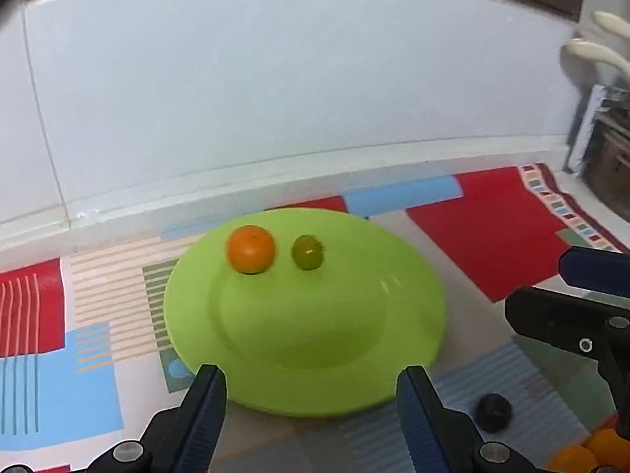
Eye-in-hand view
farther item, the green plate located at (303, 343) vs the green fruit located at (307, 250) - the green fruit
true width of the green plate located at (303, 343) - 21.1 centimetres
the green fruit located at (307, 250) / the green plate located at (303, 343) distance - 8.3 centimetres
